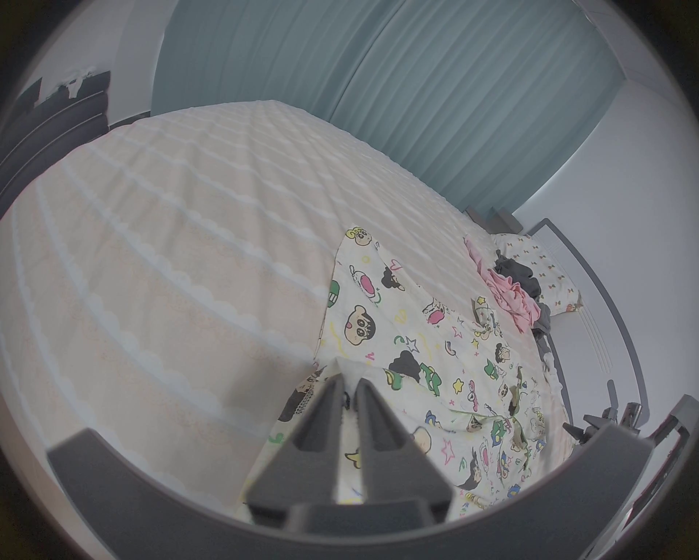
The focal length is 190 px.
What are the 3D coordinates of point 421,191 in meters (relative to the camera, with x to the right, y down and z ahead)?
(0.342, -0.412, 0.803)

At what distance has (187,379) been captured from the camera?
111 millimetres

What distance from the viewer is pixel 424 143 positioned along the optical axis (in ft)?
3.48

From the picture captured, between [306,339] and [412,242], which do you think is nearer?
[306,339]

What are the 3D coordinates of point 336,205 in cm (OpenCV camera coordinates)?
(-2.3, -14.6, 35.6)

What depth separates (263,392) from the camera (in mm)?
136

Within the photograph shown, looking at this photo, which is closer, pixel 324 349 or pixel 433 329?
pixel 324 349

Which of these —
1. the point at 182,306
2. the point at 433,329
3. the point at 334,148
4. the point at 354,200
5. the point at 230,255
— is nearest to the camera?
the point at 182,306

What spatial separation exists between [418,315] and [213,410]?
10.88 inches

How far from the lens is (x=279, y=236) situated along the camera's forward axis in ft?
0.79

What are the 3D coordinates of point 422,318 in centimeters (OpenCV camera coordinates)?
(11.7, 6.0, 28.1)

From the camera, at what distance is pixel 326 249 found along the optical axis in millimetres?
268

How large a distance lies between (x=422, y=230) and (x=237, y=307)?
0.49 metres

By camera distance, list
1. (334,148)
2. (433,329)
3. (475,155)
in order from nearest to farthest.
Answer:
(433,329) < (334,148) < (475,155)

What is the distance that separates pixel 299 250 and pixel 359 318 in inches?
4.61

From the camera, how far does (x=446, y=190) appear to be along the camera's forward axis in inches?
50.77

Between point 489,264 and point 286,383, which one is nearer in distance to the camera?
point 286,383

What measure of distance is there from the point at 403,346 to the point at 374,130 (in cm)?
134.5

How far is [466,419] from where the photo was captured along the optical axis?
0.673ft

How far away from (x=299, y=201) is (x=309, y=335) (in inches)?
9.17

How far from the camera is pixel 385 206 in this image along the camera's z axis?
470mm

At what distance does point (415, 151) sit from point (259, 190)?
4.185 ft

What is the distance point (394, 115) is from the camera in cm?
94.8
